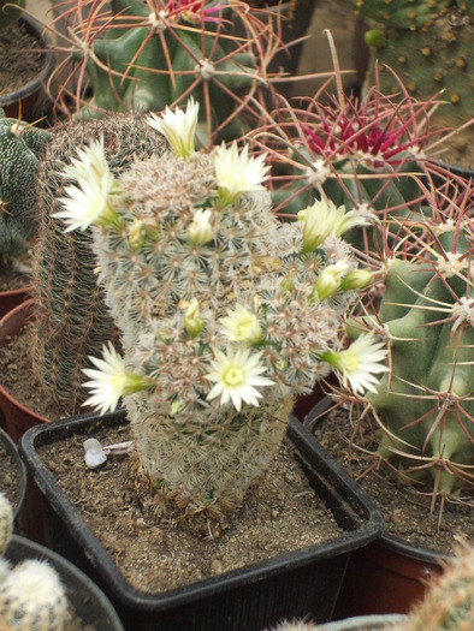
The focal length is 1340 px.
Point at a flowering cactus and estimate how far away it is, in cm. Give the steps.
Location: (208, 310)
Endpoints: (169, 112), (241, 501)
Apparent size = sqrt((241 - 169)^2 + (501 - 112)^2) = 396 px
True size: about 11.0 cm
Distance = focal length * true size / apparent size = 1340 * 11.0 / 396 = 37.2 cm
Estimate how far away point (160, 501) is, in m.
0.42
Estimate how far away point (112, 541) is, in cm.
41.6
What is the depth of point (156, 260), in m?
0.37
